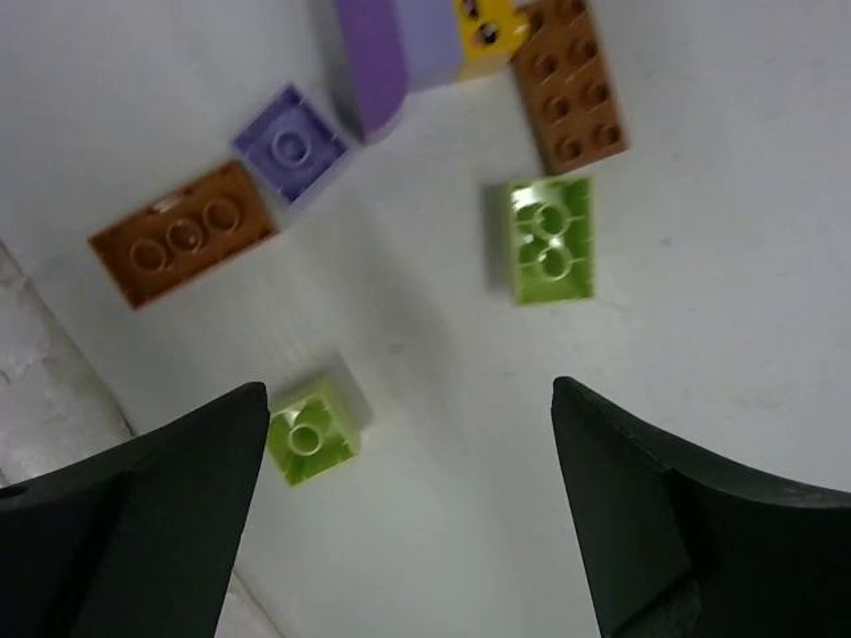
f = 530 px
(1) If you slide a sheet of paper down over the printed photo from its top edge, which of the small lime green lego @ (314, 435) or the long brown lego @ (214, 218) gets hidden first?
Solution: the long brown lego
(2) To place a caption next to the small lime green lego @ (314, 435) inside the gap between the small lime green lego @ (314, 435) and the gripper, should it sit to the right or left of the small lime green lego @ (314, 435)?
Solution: right
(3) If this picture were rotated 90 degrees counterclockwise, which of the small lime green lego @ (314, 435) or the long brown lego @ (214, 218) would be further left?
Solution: the long brown lego
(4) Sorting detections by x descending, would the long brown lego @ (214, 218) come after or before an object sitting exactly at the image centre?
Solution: after
